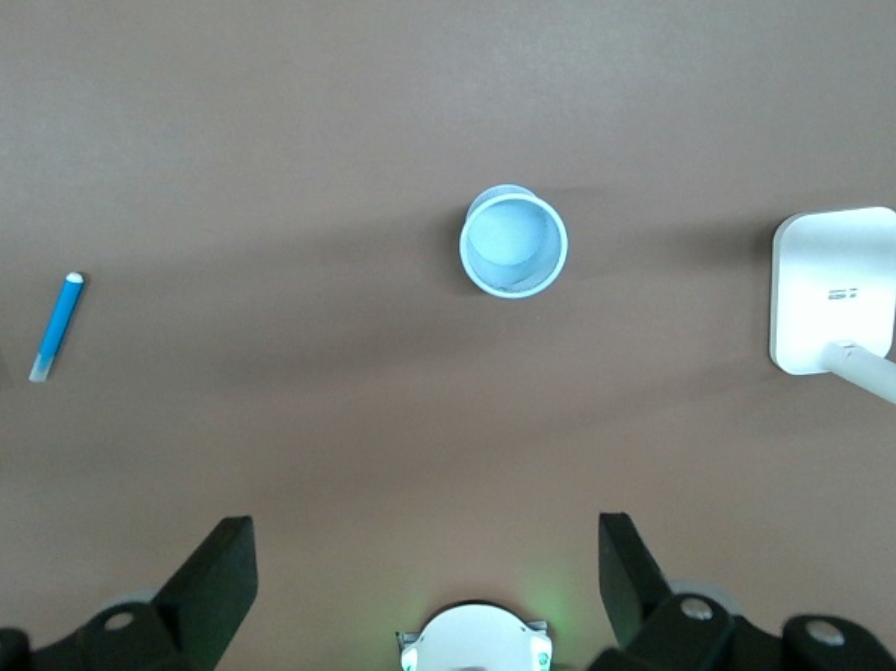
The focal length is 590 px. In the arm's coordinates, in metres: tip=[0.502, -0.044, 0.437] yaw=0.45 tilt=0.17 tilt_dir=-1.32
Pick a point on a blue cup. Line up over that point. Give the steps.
Blue cup: pixel (514, 244)
Spot straight below the gripper: (462, 268)
Offset right in the image ~ 0.048 m
Offset up in the image ~ 0.006 m
Image right, in the arm's axes = (cos(yaw), sin(yaw)) = (cos(0.45), sin(0.45)) = (0.900, 0.435)
Image up, in the arm's axes = (-sin(yaw), cos(yaw)) = (-0.435, 0.900)
Move = offset right * image right + offset up * image up = 0.048 * (0.900, 0.435) + 0.006 * (-0.435, 0.900) = (0.041, 0.026) m
Goal = tip + move = (0.502, -0.044) + (0.041, 0.026) = (0.543, -0.018) m
Distance to move = sqrt(0.041**2 + 0.026**2) = 0.049 m
Lined up already (within 0.02 m)? 0.049 >= 0.02, so no
